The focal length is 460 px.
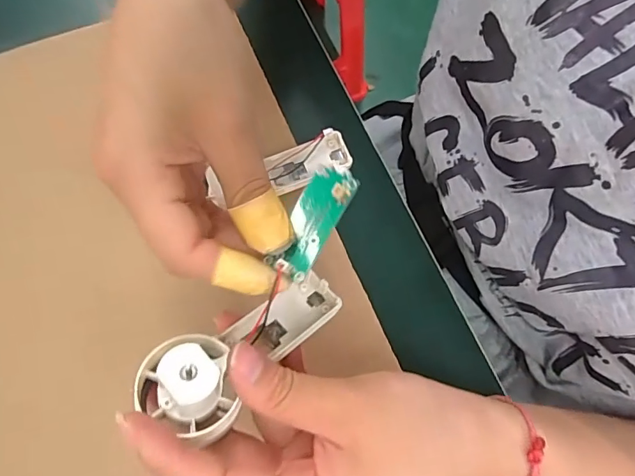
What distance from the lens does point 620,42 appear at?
0.171m

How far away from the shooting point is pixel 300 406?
6.53 inches

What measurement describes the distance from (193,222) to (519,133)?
152 mm

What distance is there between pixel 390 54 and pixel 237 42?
46.25 inches

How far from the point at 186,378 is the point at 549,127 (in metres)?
0.181

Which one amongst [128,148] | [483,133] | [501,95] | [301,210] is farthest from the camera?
[483,133]

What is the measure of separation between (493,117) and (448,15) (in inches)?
2.92

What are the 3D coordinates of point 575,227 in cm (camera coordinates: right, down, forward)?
(11.6, -0.5, 20.7)

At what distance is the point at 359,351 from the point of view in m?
0.254

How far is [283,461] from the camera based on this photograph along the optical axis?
0.580ft

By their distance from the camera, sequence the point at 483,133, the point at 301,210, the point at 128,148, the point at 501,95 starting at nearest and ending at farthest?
the point at 128,148 < the point at 301,210 < the point at 501,95 < the point at 483,133

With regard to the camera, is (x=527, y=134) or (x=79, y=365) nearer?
(x=527, y=134)

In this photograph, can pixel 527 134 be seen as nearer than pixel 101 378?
Yes

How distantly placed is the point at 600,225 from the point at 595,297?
3.2cm

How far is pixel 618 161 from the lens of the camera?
0.586 ft

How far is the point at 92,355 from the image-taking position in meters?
0.259

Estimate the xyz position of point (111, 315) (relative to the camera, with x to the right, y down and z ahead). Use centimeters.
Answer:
(-11.9, 4.5, 26.3)

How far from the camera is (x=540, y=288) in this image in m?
0.221

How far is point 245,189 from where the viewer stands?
0.170 m

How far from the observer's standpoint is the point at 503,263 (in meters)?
0.240

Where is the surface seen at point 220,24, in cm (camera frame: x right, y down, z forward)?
(-3.5, -7.7, 16.5)

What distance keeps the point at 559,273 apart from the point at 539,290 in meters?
0.013

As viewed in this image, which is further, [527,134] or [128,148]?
[527,134]
